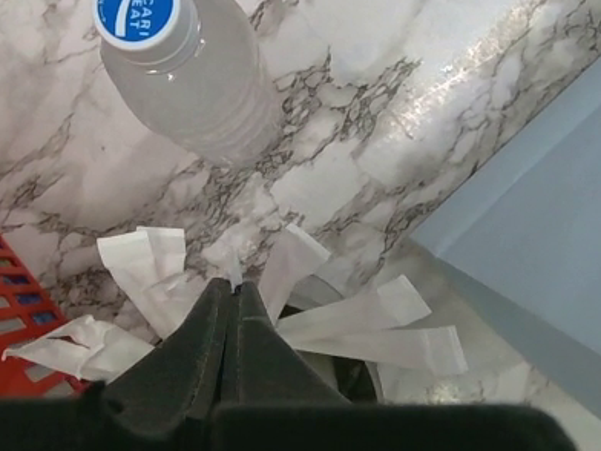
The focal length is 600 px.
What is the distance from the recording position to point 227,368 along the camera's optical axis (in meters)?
0.090

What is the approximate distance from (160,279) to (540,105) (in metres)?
0.294

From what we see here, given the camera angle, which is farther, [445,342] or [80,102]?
[80,102]

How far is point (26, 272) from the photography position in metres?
0.380

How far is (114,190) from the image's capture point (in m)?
0.394

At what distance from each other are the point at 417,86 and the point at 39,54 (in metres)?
0.255

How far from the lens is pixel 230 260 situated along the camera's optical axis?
1.276 feet

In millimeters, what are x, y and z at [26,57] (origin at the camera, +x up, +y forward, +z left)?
(115, 397, 188)

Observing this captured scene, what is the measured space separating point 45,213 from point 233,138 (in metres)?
0.182

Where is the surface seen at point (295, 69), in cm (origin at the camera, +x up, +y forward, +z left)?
(10.1, 39.0, 0.4)

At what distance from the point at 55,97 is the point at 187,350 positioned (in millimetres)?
352

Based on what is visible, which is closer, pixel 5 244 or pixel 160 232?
pixel 160 232

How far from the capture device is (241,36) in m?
0.240

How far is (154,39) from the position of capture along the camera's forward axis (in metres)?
0.183

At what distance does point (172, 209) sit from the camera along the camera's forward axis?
0.392 metres

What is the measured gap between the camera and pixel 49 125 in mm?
396

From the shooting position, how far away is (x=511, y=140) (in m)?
0.375

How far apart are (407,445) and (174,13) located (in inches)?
6.88

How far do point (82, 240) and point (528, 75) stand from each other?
0.307m

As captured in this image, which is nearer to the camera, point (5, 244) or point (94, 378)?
point (94, 378)

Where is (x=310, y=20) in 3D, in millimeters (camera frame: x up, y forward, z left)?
(133, 390, -6)
